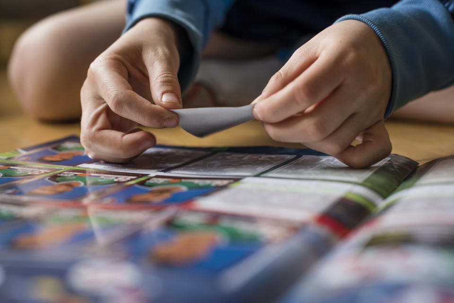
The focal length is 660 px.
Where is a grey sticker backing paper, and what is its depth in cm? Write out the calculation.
Location: (212, 119)
Edges: (180, 122), (252, 114)
Apparent size = sqrt((252 - 180)^2 + (122 - 114)^2) = 72 px
Real size ≈ 4.2 cm
Distance = focal length * real size / apparent size = 660 * 4.2 / 72 = 38.5 cm
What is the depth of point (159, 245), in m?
0.283
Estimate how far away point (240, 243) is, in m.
0.280
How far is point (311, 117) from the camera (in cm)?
36.5
